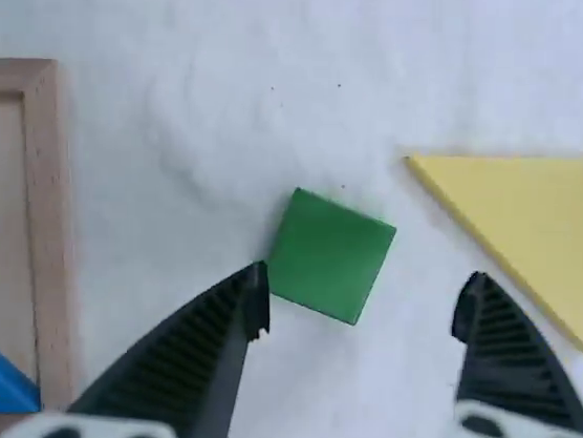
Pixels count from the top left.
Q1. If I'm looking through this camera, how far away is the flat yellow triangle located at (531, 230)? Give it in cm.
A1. 15.3

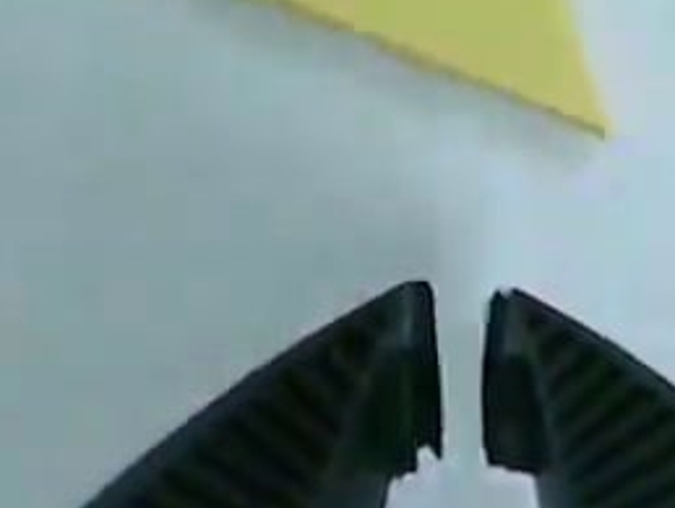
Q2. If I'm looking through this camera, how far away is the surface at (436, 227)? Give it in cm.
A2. 13.3

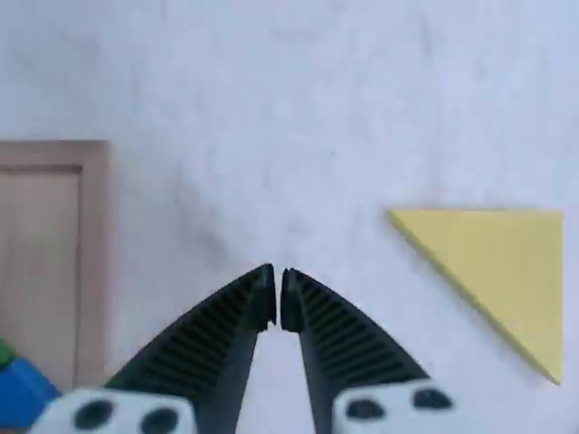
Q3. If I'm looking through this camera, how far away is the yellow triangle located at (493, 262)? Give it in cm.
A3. 16.7

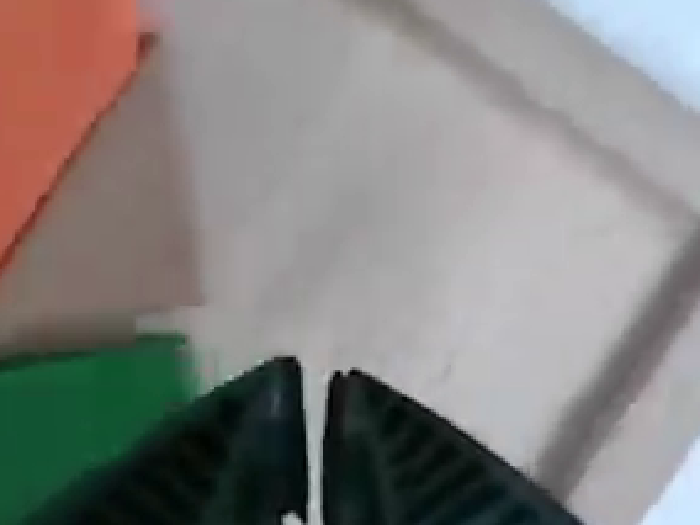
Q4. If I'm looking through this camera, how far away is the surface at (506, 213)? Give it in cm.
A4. 14.8

